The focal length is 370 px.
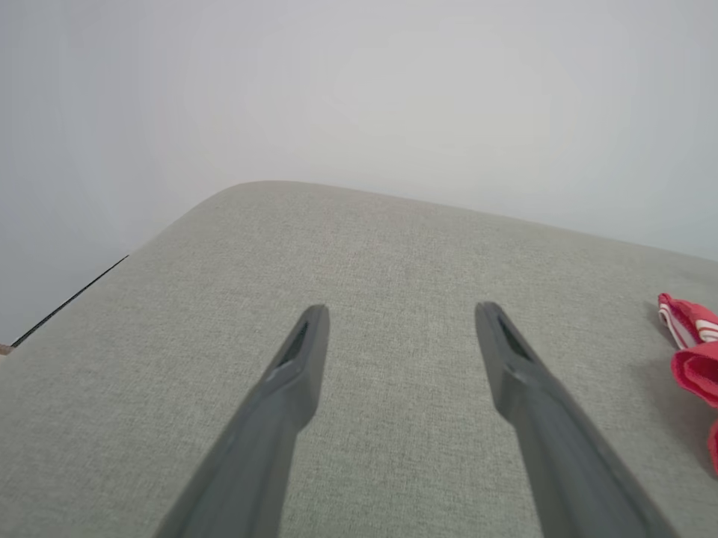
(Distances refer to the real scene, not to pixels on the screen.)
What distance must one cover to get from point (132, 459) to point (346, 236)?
247 millimetres

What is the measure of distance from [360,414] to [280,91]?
1.742 ft

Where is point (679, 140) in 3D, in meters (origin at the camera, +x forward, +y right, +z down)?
(0.500, 0.505, -0.205)

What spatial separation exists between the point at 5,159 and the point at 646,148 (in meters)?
1.024

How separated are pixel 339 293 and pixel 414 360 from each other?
0.288ft

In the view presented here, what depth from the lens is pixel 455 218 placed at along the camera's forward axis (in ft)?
1.409

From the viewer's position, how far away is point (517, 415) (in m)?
0.070

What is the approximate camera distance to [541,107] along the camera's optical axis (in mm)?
518

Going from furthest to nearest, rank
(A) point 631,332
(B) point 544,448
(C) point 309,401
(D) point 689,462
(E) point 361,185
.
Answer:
(E) point 361,185, (A) point 631,332, (D) point 689,462, (C) point 309,401, (B) point 544,448

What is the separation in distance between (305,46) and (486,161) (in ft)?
1.083

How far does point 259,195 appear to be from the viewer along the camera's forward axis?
1.544 ft

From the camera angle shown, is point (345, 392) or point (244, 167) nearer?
point (345, 392)

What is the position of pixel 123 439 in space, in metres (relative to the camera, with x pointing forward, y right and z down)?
(0.208, -0.126, 0.091)

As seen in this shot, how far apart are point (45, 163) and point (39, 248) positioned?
15.4 cm

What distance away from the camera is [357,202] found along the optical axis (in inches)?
18.35

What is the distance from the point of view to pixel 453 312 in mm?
284

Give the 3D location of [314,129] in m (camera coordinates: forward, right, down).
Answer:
(0.603, -0.073, -0.231)

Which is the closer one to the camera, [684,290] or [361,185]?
[684,290]

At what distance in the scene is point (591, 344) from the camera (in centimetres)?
25.9

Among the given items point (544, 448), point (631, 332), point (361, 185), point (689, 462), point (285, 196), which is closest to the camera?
point (544, 448)

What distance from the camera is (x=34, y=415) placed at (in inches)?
8.75

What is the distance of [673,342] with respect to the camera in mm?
262

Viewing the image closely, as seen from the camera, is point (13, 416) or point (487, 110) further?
point (487, 110)
